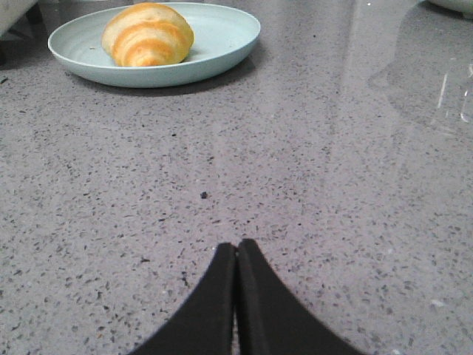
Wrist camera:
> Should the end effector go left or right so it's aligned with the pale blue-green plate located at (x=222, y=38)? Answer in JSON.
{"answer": "left"}
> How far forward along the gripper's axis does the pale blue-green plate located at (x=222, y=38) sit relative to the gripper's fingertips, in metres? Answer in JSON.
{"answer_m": 0.33}
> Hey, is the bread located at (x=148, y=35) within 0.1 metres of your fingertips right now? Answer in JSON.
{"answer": false}
